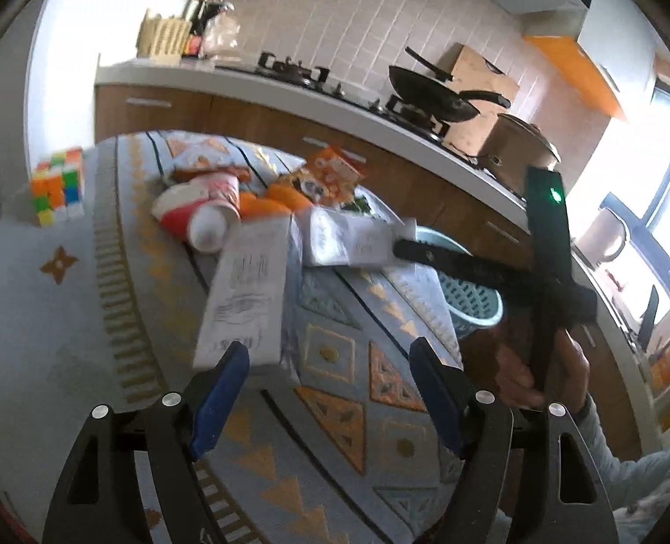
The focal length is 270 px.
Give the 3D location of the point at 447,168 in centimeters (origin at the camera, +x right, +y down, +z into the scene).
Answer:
(25.0, -23.1, 53.5)

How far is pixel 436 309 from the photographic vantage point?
0.313 m

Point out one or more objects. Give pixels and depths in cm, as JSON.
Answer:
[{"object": "black pan", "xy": [432, 94], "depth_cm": 57.4}]

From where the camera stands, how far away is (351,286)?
273 millimetres

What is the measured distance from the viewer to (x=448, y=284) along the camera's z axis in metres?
0.645

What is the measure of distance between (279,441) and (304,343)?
3.18 inches

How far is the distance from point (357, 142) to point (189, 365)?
52.0cm

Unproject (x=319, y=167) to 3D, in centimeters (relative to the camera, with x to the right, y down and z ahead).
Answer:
(-2.0, -13.7, 33.5)

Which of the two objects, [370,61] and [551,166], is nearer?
[551,166]

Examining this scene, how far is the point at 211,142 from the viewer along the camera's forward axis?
35.9 centimetres

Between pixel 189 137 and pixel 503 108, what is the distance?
1176mm

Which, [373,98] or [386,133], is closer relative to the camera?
[386,133]

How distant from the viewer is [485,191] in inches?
22.01

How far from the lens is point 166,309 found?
171 mm

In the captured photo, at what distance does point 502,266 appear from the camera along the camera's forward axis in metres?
0.154

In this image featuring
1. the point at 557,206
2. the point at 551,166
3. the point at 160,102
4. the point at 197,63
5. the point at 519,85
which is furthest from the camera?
the point at 519,85

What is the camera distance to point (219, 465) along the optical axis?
0.384 ft

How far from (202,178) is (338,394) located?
0.770 ft
